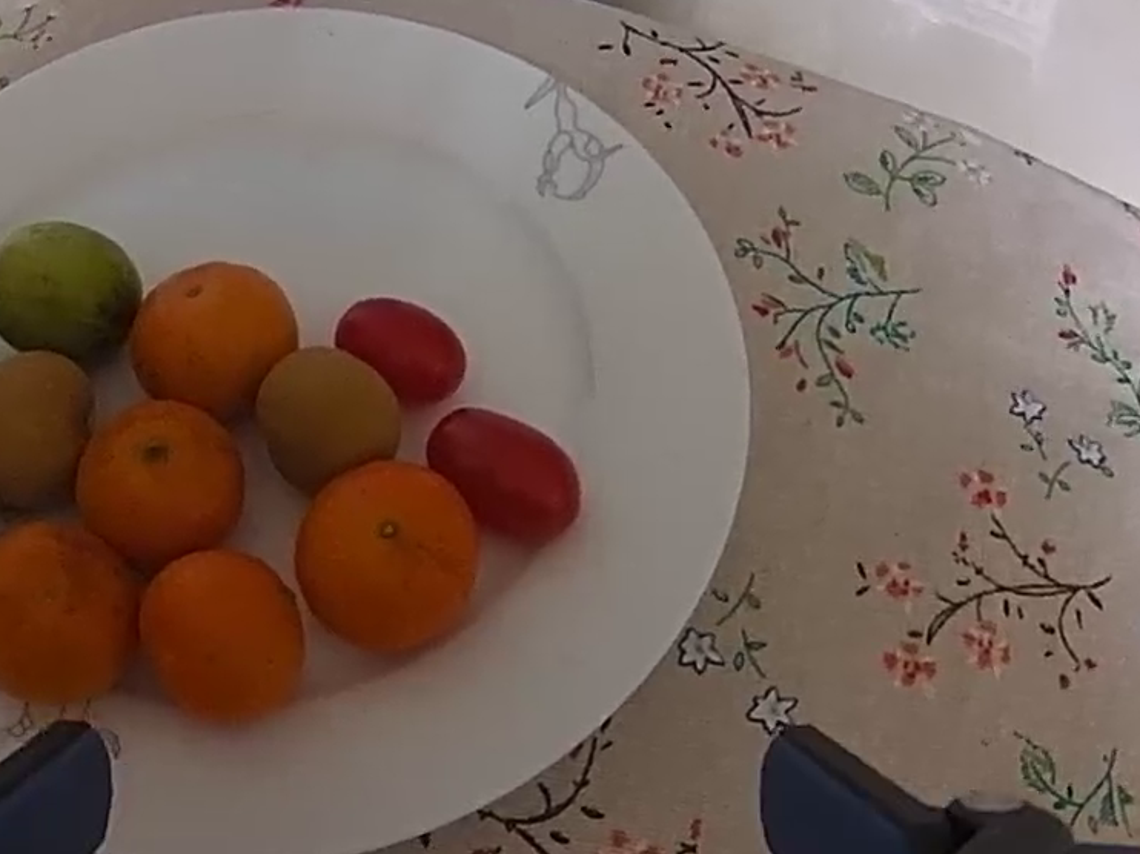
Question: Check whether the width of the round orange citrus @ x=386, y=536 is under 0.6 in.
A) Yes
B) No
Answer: B)

